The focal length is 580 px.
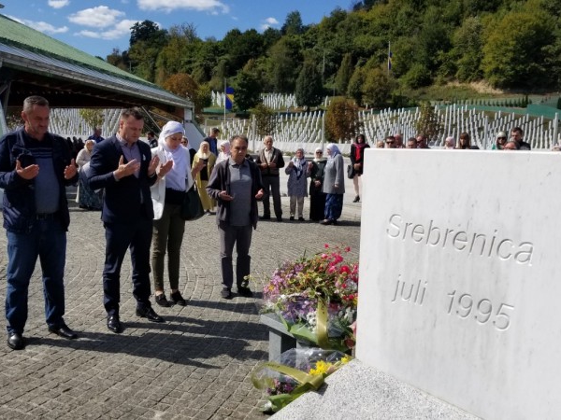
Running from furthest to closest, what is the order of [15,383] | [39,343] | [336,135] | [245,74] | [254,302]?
[245,74] → [336,135] → [254,302] → [39,343] → [15,383]

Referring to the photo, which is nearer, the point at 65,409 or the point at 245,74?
the point at 65,409

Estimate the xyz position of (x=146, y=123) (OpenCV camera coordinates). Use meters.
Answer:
(-7.03, -4.54, 29.95)

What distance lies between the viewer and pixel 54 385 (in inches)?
158

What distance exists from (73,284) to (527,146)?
8.26 metres

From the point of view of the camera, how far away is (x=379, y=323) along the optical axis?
3.08m

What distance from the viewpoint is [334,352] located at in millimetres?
3673

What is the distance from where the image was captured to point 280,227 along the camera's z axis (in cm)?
1207

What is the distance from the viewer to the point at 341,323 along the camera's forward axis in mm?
3867

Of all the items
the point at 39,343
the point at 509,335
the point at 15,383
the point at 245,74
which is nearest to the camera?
the point at 509,335

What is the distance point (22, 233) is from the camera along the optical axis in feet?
15.1

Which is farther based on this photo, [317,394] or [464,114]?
[464,114]

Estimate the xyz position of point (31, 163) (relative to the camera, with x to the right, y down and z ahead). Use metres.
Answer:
(-2.05, -0.38, 4.67)

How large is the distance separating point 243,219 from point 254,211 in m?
0.19

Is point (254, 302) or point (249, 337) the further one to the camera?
point (254, 302)

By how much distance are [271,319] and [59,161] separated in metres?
2.28

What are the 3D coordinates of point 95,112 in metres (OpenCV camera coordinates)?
(-14.61, -7.73, 45.03)

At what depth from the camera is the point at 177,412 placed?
3.72 metres

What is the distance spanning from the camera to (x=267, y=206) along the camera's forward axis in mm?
12969

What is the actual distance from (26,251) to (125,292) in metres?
2.01

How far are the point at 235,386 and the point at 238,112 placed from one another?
7604 centimetres

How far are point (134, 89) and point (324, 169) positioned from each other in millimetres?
10535

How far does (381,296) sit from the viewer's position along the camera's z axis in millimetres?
3048
